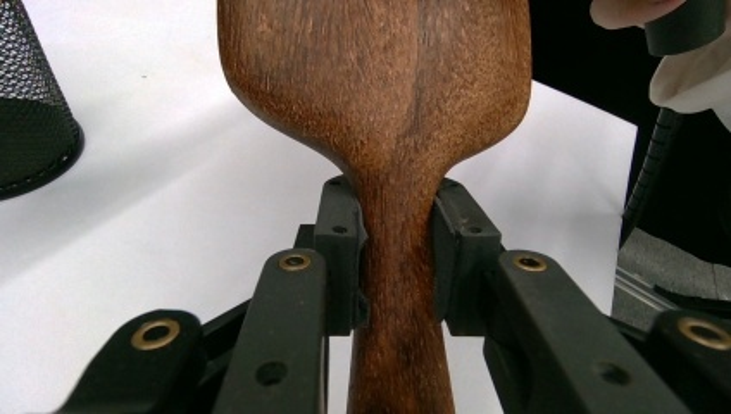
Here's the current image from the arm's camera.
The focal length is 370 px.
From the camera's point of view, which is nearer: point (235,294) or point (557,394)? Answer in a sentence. For point (235,294) versus point (557,394), closer to the camera is point (557,394).
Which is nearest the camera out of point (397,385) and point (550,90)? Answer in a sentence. Of point (397,385) and point (550,90), nearest the camera position is point (397,385).
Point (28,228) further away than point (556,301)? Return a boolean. True
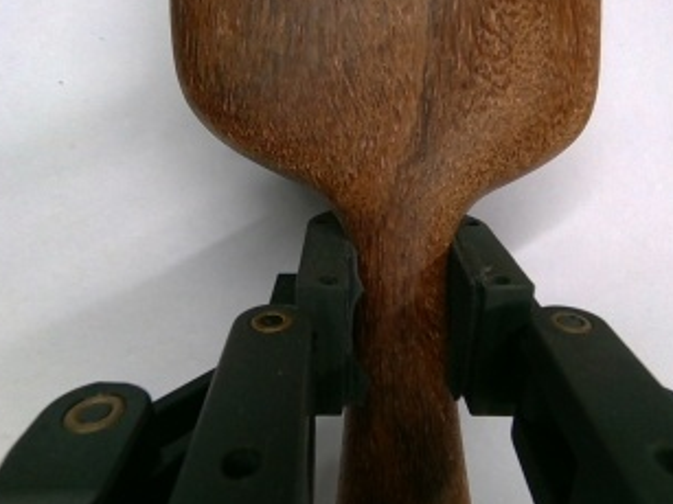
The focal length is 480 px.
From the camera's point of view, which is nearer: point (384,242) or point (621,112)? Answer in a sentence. For point (384,242) versus point (621,112), closer to the camera is point (384,242).
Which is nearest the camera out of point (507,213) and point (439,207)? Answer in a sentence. Of point (507,213) and point (439,207), nearest the camera position is point (439,207).
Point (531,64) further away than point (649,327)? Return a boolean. False
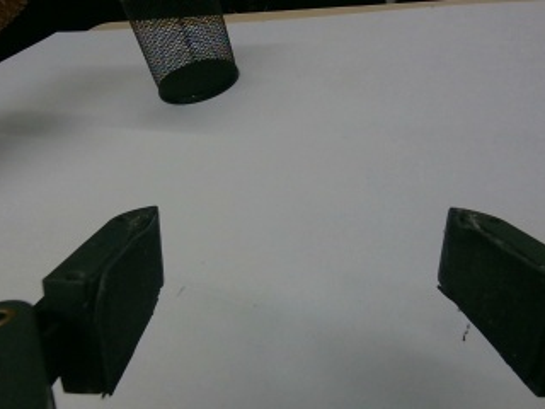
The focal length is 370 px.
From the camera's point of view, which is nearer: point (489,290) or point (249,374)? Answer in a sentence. For point (489,290) versus point (249,374), closer to the camera is point (489,290).
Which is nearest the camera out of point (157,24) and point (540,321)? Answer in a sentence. Of point (157,24) and point (540,321), nearest the camera position is point (540,321).
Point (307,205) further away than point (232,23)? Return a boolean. False
